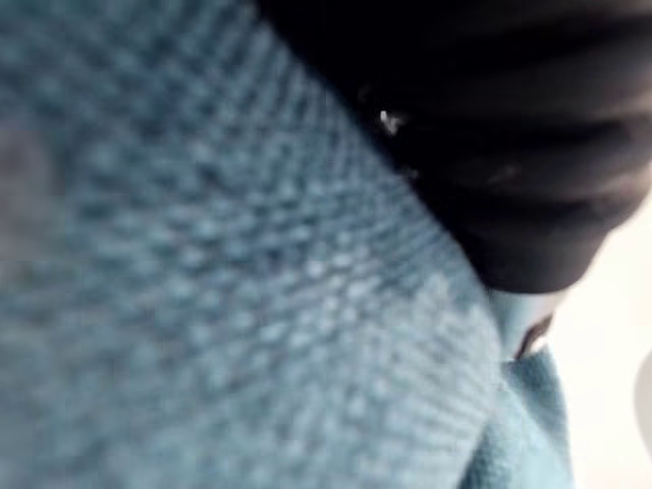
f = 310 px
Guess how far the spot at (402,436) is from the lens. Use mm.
Roughly 79 millimetres from the viewpoint.

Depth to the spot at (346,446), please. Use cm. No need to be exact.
Roughly 7 centimetres from the viewpoint.

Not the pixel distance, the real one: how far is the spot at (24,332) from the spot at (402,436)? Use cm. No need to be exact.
Estimated: 8 centimetres.

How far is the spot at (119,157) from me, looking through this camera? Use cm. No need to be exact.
It's 4 centimetres away.

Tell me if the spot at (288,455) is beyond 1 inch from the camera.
Yep

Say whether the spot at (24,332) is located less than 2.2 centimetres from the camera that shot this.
Nope

